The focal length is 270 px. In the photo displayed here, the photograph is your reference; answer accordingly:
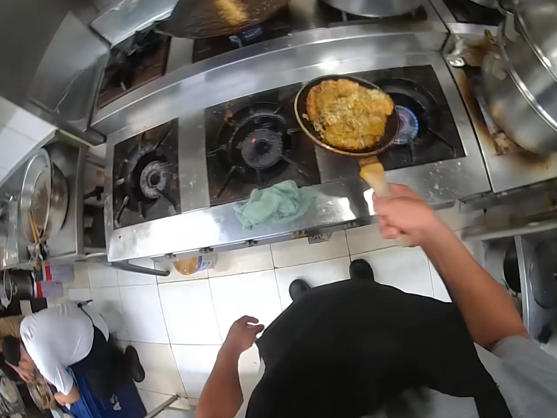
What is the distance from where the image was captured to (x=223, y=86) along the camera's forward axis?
764 mm

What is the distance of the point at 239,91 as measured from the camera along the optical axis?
30.48 inches

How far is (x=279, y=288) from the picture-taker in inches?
54.32

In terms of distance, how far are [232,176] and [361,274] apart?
86.9 cm

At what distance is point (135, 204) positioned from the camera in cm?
79.9

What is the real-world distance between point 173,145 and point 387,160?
0.624 meters

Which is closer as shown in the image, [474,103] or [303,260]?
[474,103]

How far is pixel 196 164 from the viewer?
75.2 cm

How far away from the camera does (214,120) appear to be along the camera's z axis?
753mm

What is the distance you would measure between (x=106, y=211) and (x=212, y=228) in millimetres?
419

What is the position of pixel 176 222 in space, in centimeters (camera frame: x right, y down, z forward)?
(-30.9, 4.1, 77.5)

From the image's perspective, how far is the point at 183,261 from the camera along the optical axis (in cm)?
125.5

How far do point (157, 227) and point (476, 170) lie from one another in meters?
0.930

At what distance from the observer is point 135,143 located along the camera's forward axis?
81.1 cm

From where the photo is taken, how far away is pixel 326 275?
1329mm

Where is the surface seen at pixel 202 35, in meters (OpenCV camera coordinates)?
(-0.228, -0.466, 0.615)

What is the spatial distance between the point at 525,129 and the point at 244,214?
2.613 feet

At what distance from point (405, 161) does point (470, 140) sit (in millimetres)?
211

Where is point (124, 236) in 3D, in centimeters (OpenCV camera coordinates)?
(-50.9, 8.9, 78.1)
